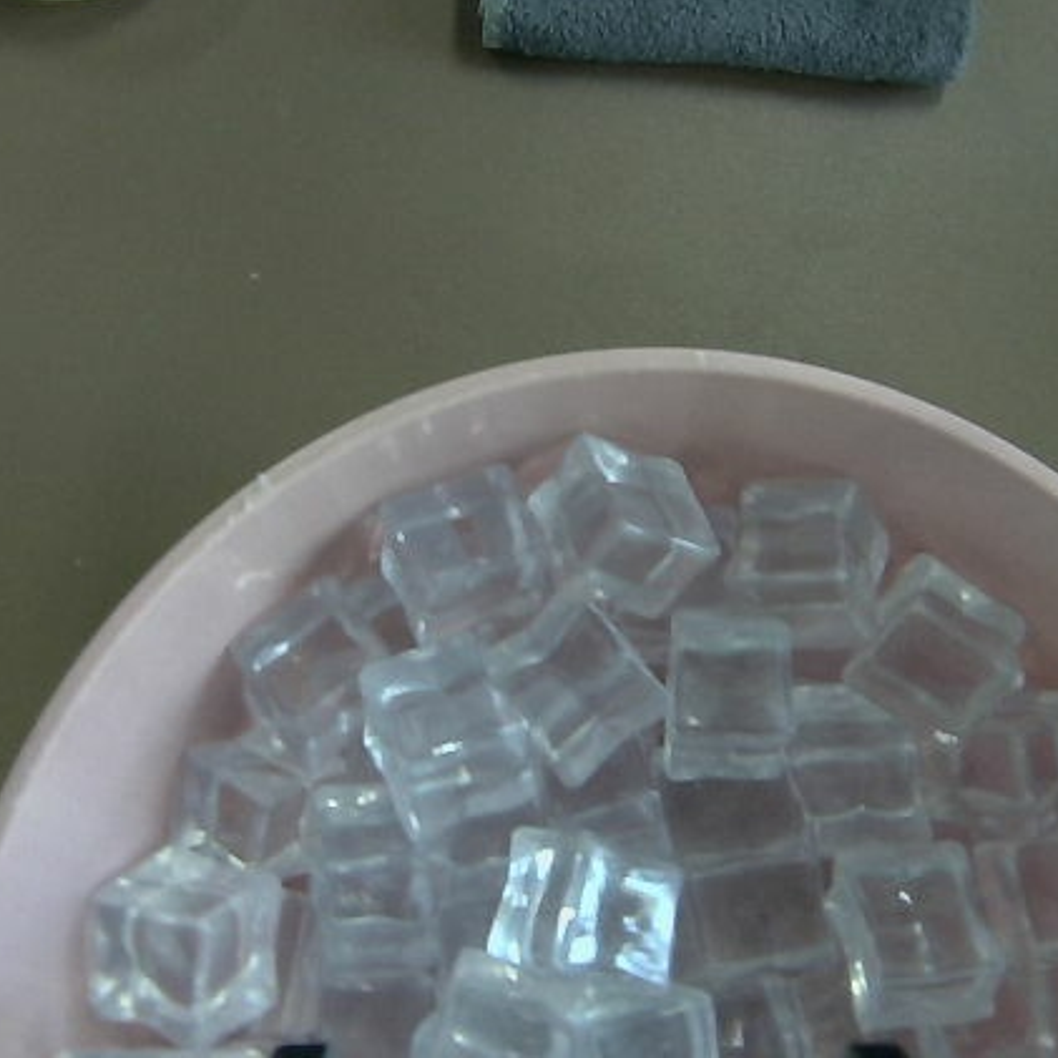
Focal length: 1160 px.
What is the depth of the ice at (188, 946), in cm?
18.3
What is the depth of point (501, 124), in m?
0.289
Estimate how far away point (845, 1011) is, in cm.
19.8
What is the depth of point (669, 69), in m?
0.296
